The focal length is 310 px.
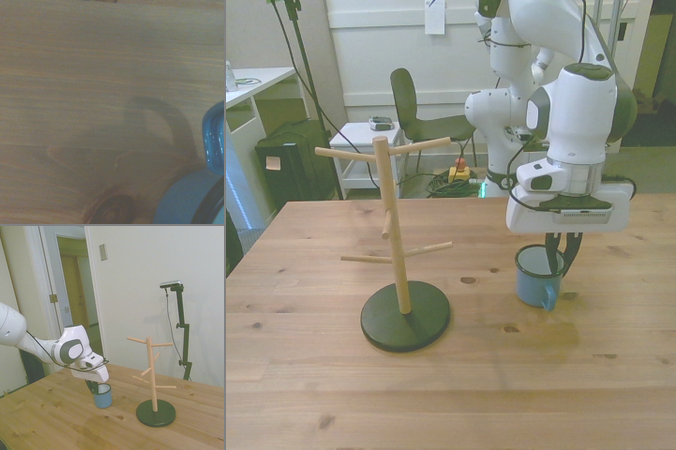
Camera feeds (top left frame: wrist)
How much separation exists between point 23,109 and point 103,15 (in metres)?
0.076

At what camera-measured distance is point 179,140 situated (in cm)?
18.6

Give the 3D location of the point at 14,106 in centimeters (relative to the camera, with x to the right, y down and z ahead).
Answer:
(-5.7, -0.3, 18.2)

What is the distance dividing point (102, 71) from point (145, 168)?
64 mm

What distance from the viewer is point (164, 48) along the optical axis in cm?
19.5

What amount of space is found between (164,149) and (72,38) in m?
0.088

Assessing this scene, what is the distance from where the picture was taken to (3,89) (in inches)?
7.22

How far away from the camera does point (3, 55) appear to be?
0.187m

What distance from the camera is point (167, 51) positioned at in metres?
0.195

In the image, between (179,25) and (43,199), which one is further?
(179,25)

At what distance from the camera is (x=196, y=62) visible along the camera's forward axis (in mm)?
195

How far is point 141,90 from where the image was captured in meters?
0.189

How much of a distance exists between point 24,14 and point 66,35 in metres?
0.029

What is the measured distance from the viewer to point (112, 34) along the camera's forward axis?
0.195 metres

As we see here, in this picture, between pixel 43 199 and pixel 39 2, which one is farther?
pixel 39 2

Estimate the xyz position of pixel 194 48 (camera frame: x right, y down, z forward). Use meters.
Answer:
(0.051, -0.039, 0.197)

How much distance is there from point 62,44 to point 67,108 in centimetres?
4.0

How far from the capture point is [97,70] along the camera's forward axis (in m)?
0.190

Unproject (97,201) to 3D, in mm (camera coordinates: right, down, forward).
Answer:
(-8, 51, 176)

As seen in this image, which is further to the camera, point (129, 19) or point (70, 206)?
point (129, 19)

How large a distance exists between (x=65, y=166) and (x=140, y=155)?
44 mm
